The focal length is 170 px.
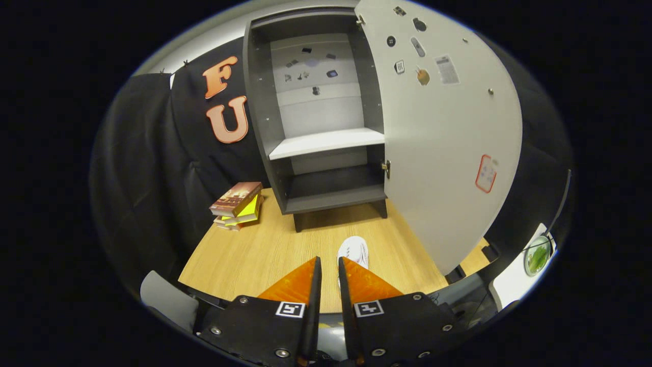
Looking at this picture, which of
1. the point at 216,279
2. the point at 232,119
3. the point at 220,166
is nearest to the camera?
the point at 216,279

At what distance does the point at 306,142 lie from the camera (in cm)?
51.8

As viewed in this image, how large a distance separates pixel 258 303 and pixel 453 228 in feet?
0.97

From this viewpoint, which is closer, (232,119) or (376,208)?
(376,208)

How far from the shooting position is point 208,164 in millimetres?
867

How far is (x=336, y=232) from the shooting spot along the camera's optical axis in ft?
1.84

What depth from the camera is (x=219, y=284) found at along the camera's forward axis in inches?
15.21

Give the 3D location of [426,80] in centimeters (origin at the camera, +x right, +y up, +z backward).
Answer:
(16.1, 21.0, -18.2)

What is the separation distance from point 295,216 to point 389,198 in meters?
0.35

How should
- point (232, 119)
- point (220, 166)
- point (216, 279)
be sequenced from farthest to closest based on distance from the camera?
point (220, 166)
point (232, 119)
point (216, 279)

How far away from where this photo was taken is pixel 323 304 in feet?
1.08

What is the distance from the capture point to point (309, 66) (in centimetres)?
50.6

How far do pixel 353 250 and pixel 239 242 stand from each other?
45.6cm

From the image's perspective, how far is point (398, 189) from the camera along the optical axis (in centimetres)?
42.2

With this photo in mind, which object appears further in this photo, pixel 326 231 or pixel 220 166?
pixel 220 166

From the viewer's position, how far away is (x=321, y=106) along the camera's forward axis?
0.61 m

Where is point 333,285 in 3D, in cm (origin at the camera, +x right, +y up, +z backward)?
(0.9, -29.1, -37.8)

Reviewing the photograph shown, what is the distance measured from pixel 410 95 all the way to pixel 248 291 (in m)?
0.70

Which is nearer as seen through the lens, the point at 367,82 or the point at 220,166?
the point at 367,82

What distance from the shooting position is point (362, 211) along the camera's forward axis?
2.095ft

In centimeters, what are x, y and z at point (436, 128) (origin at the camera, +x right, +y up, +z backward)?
(17.6, 11.6, -21.6)

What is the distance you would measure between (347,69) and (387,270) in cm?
85.6

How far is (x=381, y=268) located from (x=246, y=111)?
993 millimetres
